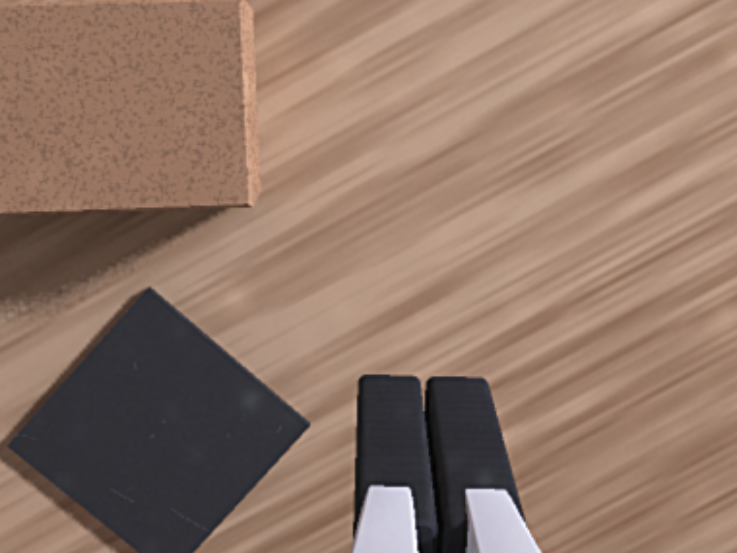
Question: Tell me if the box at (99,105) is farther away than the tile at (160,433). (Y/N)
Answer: N

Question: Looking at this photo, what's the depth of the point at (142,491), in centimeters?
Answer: 23.0 cm

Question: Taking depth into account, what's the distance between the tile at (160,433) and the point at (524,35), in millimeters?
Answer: 131 mm

